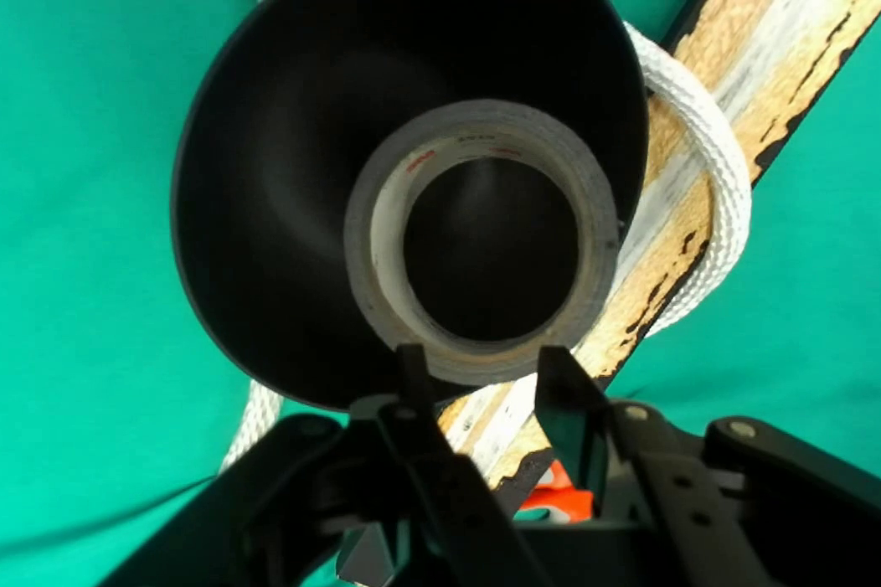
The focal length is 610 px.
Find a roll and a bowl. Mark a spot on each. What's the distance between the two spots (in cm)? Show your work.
Roll: pixel (375, 244), depth ≈ 20.9 cm
Bowl: pixel (260, 208), depth ≈ 24.3 cm
Gap across the image ≈ 4.8 cm
Depth gap = 24.3 - 20.9 = 3.4 cm
Distance = √(gap across the image² + depth gap²) = √(4.8² + 3.4²) = 5.9 cm
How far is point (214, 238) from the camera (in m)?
0.218
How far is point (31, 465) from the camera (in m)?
0.326
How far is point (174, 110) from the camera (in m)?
0.259
